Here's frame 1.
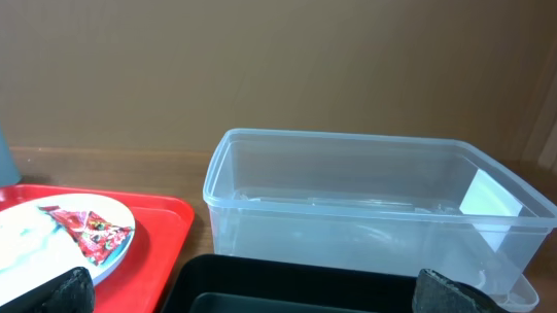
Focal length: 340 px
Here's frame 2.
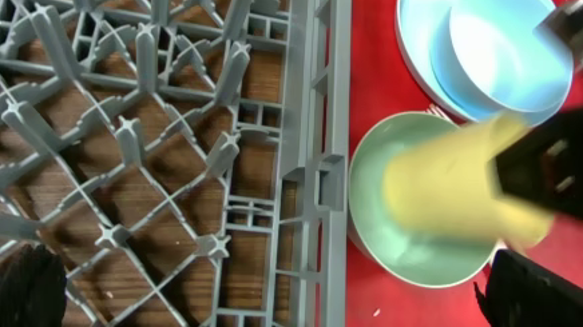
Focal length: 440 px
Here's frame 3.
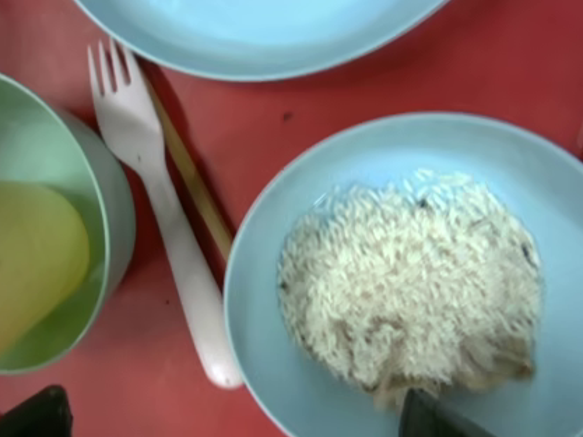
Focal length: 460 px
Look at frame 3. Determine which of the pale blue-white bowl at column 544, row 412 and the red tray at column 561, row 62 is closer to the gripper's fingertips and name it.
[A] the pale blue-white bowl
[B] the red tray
A
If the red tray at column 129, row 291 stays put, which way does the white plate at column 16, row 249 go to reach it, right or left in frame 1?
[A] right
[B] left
A
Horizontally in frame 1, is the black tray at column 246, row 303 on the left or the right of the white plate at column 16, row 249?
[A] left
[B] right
B
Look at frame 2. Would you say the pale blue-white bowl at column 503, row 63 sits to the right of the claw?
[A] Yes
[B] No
A
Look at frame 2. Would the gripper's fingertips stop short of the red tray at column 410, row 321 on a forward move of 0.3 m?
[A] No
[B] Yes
A
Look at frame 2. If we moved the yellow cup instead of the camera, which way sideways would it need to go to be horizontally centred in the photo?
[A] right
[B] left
B
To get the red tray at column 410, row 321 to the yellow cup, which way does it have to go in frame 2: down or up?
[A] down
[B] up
B
